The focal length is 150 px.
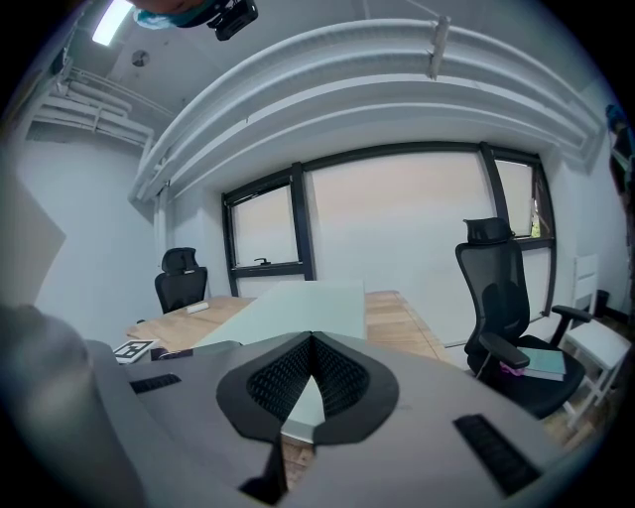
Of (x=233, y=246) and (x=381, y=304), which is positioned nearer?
(x=381, y=304)

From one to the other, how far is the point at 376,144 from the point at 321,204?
2.077ft

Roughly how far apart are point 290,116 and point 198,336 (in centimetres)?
135.0

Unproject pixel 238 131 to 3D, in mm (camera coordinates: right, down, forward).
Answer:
(-575, -914, 848)

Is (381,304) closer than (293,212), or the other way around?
(381,304)

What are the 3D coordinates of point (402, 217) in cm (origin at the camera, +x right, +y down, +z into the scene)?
(61.0, -26.9, 97.4)

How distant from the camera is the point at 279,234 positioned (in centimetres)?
126.5

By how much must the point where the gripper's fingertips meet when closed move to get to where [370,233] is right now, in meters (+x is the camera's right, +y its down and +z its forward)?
(0.397, -0.211, 0.945)

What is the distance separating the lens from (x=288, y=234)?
1238mm

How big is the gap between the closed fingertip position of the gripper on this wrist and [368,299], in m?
0.667

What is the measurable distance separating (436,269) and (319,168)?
118.8 cm

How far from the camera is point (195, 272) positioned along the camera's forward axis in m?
1.002

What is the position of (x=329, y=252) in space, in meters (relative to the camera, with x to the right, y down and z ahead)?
(0.101, -0.023, 1.153)

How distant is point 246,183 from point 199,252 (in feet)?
2.630

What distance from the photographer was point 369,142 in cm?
91.5

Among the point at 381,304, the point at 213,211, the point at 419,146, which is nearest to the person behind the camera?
the point at 381,304

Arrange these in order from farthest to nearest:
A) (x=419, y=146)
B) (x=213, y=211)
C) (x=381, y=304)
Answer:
1. (x=213, y=211)
2. (x=419, y=146)
3. (x=381, y=304)

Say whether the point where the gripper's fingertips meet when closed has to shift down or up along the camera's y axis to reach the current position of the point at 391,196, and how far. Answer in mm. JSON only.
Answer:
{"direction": "up", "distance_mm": 479}

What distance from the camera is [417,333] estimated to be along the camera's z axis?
1.142 feet

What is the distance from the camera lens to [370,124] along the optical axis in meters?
0.741

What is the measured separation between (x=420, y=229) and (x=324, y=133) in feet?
3.031

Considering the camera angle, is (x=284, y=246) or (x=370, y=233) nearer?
(x=370, y=233)

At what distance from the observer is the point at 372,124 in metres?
0.739

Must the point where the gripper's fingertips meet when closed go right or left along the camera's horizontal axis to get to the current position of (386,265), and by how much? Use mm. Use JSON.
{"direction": "right", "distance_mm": 510}

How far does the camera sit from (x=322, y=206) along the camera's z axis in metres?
1.151

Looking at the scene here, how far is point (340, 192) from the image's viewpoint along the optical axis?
110.0 centimetres

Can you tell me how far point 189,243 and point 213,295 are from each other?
605 millimetres
